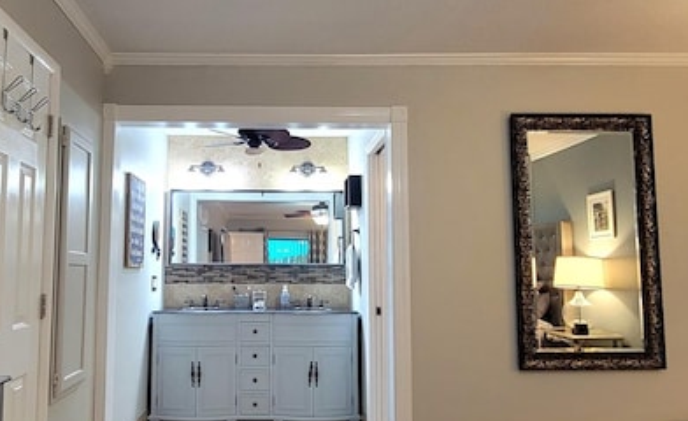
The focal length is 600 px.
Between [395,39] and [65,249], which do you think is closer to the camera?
[65,249]

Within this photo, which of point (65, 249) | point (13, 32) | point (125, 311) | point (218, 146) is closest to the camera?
point (13, 32)

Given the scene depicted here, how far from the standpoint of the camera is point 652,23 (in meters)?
2.92

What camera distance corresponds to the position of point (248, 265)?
16.7ft

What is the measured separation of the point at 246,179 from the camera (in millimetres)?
5206

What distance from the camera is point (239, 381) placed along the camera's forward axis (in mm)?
4438

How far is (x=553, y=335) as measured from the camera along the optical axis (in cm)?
324

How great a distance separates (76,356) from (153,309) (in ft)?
6.07

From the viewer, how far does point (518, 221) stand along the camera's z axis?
10.7 feet

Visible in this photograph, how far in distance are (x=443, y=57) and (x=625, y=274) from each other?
1.55 m

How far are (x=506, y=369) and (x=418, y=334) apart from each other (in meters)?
0.50

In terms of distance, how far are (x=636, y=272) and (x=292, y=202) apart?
2.80 m

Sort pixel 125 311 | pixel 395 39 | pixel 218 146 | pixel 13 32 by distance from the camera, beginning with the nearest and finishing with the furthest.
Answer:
pixel 13 32 < pixel 395 39 < pixel 125 311 < pixel 218 146

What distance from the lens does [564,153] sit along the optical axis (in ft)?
11.0

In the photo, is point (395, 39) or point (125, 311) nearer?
point (395, 39)

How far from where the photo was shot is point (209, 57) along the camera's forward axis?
3.28 m

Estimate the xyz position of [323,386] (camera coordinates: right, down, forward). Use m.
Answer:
(-0.15, 1.30, 4.45)

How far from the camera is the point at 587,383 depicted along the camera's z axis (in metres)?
3.24

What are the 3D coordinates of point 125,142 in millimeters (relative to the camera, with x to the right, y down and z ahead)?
(-1372, -426, 3739)

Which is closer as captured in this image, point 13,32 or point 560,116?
point 13,32

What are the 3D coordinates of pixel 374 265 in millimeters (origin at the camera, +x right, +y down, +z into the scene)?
(206, 373, 4091)

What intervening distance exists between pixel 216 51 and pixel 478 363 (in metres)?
2.18

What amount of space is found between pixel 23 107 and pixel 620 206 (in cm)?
295
